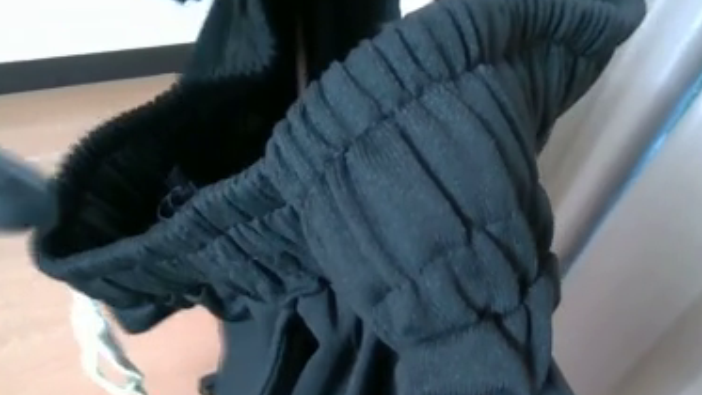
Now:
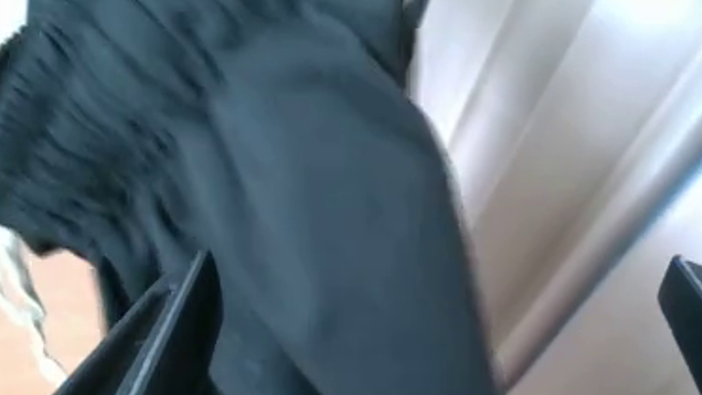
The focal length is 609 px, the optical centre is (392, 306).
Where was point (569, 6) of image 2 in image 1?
out of view
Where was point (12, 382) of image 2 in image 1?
out of view
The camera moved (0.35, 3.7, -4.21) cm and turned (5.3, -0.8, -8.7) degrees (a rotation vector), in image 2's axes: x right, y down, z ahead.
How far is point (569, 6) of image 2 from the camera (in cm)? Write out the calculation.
Match in image 1: out of view, so can't triangulate
Estimated depth ≈ 78.3 cm
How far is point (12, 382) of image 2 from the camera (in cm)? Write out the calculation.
Match in image 1: out of view, so can't triangulate
Estimated depth ≈ 120.0 cm
